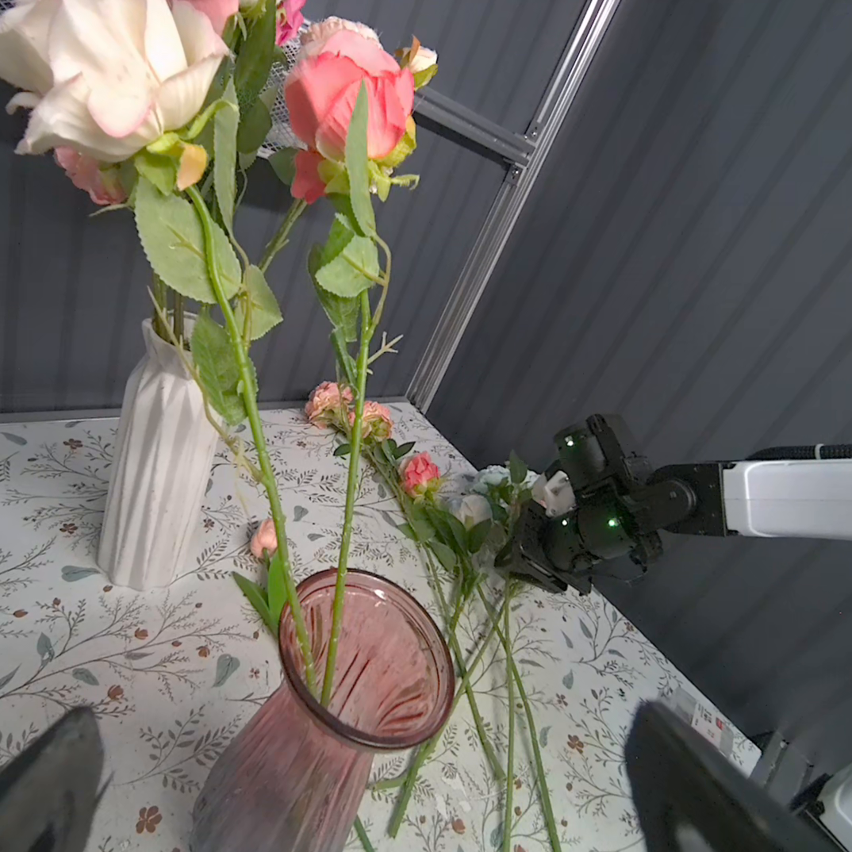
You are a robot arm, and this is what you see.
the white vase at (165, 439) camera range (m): 0.42
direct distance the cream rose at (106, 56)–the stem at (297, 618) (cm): 24
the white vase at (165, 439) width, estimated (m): 0.08
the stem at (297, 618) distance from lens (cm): 28
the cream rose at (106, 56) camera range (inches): 7
